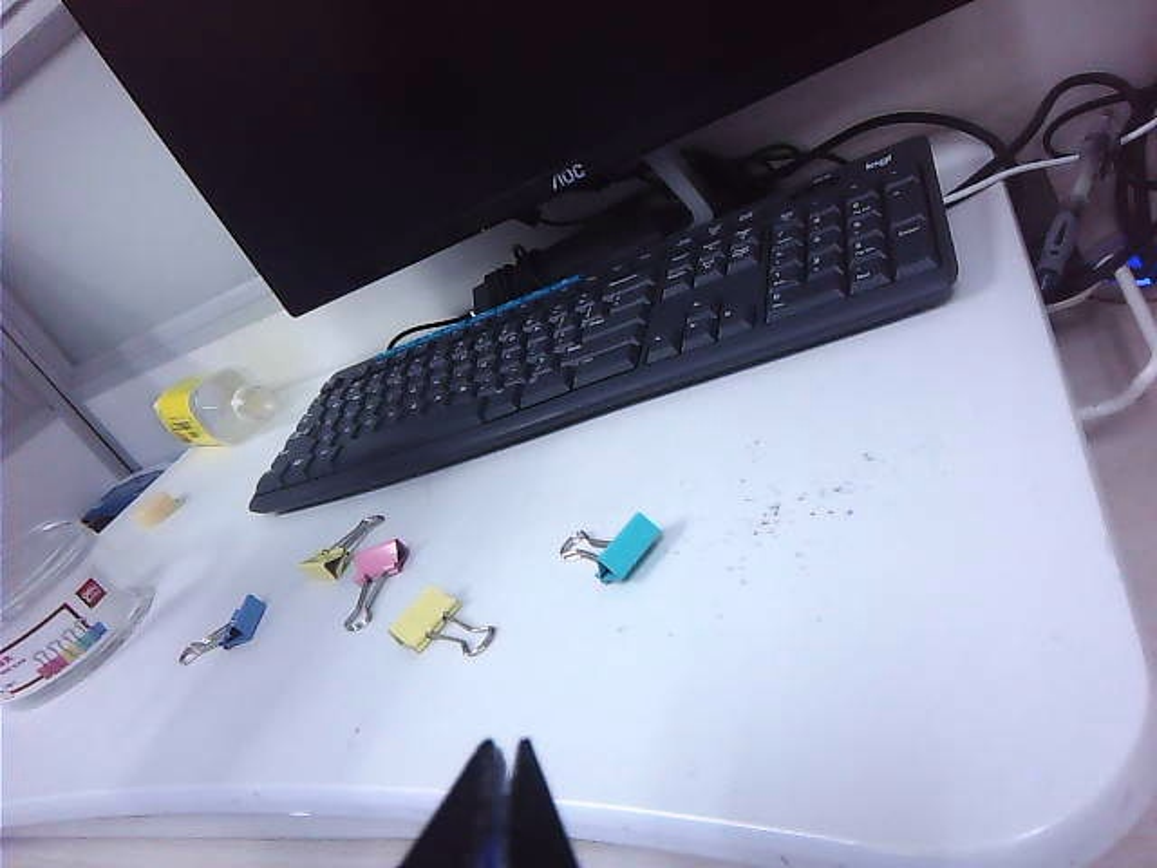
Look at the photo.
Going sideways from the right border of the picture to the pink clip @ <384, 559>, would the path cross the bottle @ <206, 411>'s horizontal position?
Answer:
no
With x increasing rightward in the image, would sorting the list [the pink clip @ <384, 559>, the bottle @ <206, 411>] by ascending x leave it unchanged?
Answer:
no
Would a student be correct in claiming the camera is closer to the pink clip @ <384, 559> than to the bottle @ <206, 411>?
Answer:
yes
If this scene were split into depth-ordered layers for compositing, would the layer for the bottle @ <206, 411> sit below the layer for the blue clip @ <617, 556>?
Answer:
yes
